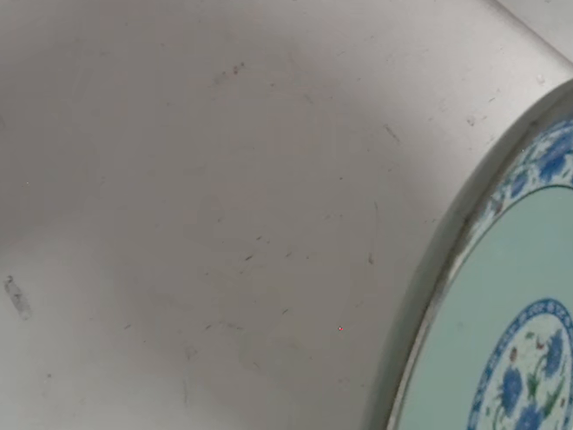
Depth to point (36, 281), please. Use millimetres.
About 171 mm from the camera.
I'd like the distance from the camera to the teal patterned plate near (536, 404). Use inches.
About 5.6 in from the camera.
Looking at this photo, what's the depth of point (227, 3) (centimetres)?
Roughly 18.4 cm.
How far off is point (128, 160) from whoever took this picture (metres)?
Point (128, 160) sits about 0.177 m away.
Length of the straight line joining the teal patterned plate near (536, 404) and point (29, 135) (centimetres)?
That's roughly 15.0 cm.
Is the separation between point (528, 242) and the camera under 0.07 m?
nope
